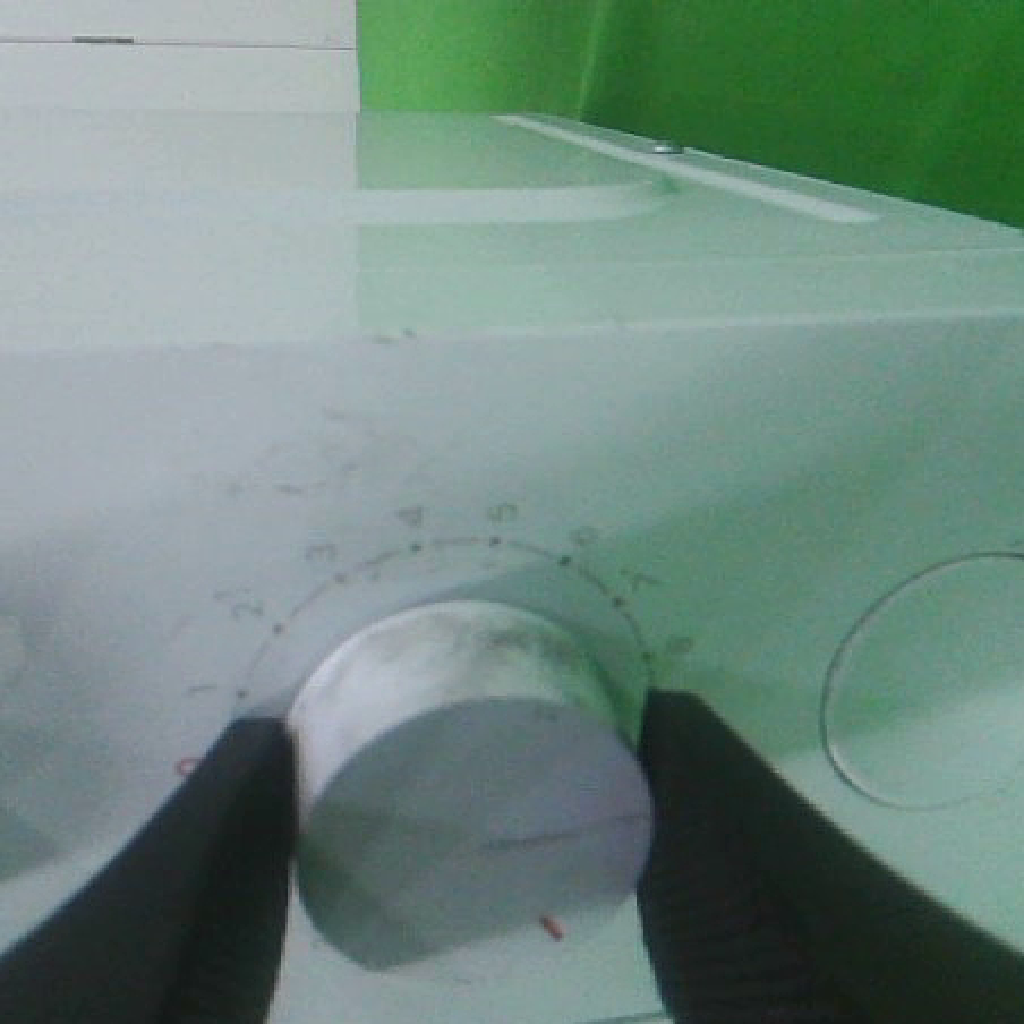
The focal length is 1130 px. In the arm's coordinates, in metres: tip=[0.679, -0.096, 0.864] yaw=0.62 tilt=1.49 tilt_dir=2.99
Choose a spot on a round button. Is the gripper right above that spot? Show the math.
Round button: pixel (957, 680)
Spot straight below the gripper: (439, 796)
Gap right in the picture: about 0.001 m
Gap up in the picture: about 0.014 m
Picture right, in the arm's axes = (cos(yaw), sin(yaw)) = (cos(0.62), sin(0.62)) = (0.814, 0.581)
Picture up, in the arm's axes = (-sin(yaw), cos(yaw)) = (-0.581, 0.814)
Move = gap right * picture right + gap up * picture up = 0.001 * (0.814, 0.581) + 0.014 * (-0.581, 0.814) = (-0.007, 0.012) m
New position = tip + move = (0.679, -0.096) + (-0.007, 0.012) = (0.672, -0.084) m
Distance to move = sqrt((-0.007)^2 + 0.012^2) = 0.014 m
Lined up (within 0.02 m)? 0.014 < 0.02, so yes
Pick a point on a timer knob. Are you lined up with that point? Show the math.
Timer knob: pixel (467, 780)
Spot straight below the gripper: (439, 796)
Gap right in the picture: about 0.015 m
Gap up in the picture: about -0.001 m
Picture right, in the arm's axes = (cos(yaw), sin(yaw)) = (cos(0.62), sin(0.62)) = (0.814, 0.581)
Picture up, in the arm's axes = (-sin(yaw), cos(yaw)) = (-0.581, 0.814)
Move = gap right * picture right + gap up * picture up = 0.015 * (0.814, 0.581) + (-0.001) * (-0.581, 0.814) = (0.013, 0.008) m
New position = tip + move = (0.679, -0.096) + (0.013, 0.008) = (0.692, -0.088) m
Distance to move = sqrt(0.013^2 + 0.008^2) = 0.015 m
Lined up (within 0.02 m)? 0.015 < 0.02, so yes
